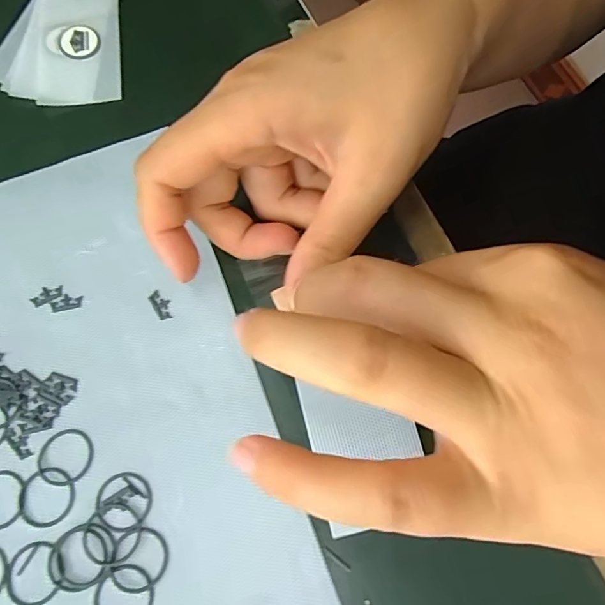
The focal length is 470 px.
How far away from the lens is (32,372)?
0.629 feet

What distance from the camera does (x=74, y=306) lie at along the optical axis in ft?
0.659

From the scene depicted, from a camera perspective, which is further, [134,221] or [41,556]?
[134,221]

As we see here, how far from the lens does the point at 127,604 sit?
0.535 feet

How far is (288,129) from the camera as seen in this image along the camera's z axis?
0.158 m

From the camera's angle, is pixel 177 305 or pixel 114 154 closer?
pixel 177 305

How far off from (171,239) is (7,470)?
0.354 ft

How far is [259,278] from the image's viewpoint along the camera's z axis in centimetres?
19.5

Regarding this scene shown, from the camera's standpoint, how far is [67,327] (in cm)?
19.8

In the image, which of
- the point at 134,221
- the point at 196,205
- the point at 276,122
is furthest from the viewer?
the point at 134,221

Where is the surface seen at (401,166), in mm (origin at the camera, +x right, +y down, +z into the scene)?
(34, -47, 162)

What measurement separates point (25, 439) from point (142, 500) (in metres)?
0.053

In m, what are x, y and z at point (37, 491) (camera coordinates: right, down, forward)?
(-0.099, 0.071, 0.176)

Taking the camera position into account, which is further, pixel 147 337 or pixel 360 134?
pixel 147 337

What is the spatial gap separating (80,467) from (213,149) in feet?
0.421

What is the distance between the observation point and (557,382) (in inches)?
4.25

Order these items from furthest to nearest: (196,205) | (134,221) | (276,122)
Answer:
(134,221), (196,205), (276,122)

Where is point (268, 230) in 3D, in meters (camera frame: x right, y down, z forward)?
(-0.014, -0.030, 0.196)

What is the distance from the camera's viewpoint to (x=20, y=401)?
18.7 cm

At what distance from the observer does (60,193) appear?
0.712ft

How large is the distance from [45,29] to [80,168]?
3.46 inches

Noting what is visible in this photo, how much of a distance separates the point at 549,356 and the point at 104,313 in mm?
168

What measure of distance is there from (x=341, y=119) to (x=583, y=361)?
103mm
